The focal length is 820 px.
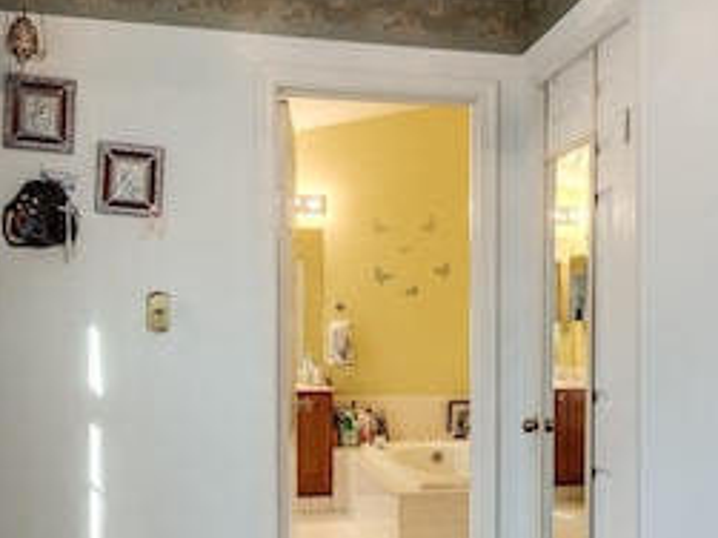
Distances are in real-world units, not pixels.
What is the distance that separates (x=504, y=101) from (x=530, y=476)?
1392mm

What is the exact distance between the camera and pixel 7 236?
2834 mm

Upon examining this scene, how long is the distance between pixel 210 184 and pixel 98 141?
15.0 inches

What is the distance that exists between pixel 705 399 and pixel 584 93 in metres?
1.17

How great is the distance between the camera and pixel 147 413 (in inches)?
112

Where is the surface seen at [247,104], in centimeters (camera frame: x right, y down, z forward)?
(-37, -55, 299)

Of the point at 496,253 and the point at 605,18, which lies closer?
the point at 605,18

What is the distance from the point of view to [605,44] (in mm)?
2532

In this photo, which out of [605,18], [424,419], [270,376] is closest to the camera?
[605,18]

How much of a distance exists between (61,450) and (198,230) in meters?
0.87

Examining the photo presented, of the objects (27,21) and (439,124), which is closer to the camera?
(27,21)

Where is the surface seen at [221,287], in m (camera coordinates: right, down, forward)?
(-0.46, 0.08, 2.93)

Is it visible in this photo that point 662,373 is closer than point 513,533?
Yes

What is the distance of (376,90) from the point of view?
3.06 m

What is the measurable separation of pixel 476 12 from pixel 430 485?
2.56 metres

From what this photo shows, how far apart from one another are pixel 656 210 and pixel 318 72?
138 centimetres

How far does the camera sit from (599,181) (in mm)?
2501

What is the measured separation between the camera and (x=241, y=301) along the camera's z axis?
9.60 ft

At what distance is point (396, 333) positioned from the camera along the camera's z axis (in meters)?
6.58

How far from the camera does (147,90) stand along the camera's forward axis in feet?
9.70

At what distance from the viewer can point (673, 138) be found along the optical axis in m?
2.06

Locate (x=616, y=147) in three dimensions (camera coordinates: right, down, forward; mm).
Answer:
(758, -346, 2402)

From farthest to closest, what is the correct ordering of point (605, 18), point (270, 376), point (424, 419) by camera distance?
point (424, 419) → point (270, 376) → point (605, 18)
